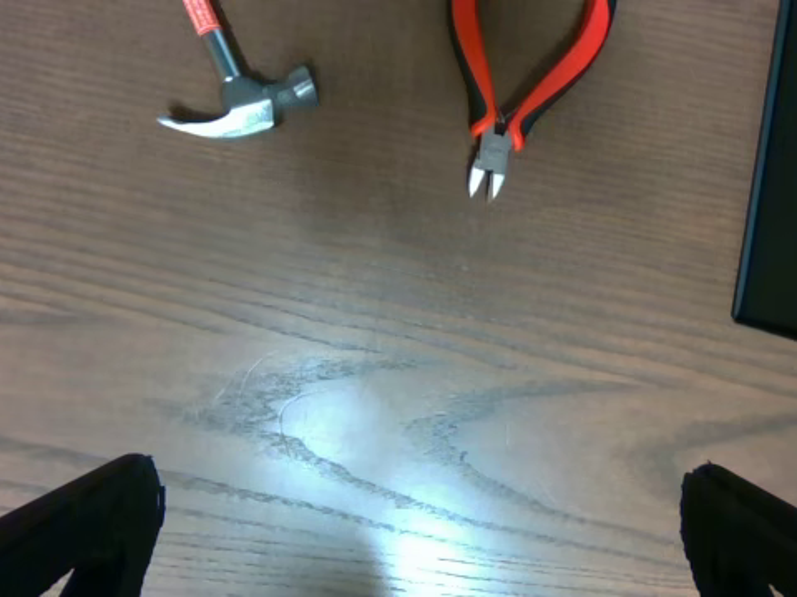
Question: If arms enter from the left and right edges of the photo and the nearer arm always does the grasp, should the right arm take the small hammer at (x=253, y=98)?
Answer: no

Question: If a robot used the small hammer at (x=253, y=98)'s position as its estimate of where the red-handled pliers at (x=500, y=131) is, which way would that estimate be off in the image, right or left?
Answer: left

